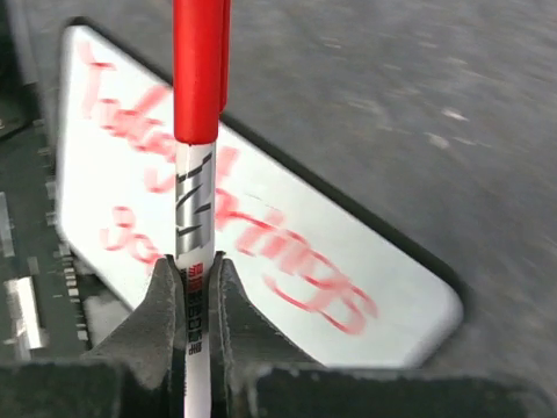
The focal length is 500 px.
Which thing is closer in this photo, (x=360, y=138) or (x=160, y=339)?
(x=160, y=339)

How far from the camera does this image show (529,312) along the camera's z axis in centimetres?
37.0

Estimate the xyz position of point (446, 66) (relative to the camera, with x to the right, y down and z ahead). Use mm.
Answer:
(132, -114, 425)

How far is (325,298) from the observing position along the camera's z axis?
27.5 centimetres

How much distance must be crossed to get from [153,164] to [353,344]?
6.43 inches

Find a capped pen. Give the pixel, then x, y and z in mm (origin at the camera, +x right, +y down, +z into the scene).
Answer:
[200,37], at (-17, -37, 106)

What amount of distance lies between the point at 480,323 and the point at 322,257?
0.556 ft

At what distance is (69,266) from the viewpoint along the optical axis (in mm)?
452

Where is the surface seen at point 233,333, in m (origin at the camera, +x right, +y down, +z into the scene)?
(-0.008, 0.021, 0.086)

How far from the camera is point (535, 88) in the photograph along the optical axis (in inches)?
16.00

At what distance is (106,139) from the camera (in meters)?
0.340

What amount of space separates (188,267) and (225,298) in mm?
23

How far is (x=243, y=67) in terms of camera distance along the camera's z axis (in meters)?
0.464

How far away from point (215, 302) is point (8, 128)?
0.491m

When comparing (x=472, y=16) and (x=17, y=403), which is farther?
(x=472, y=16)

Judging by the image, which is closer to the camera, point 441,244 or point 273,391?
point 273,391

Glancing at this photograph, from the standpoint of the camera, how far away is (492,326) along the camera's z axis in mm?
372

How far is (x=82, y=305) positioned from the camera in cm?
43.9
